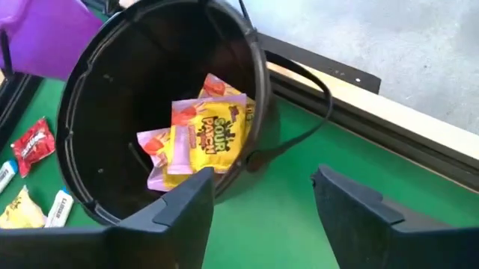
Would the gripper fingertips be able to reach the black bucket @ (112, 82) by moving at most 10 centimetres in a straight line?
No.

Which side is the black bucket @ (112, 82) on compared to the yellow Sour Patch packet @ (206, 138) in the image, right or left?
left

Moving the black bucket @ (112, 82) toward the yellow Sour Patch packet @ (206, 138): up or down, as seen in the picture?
down

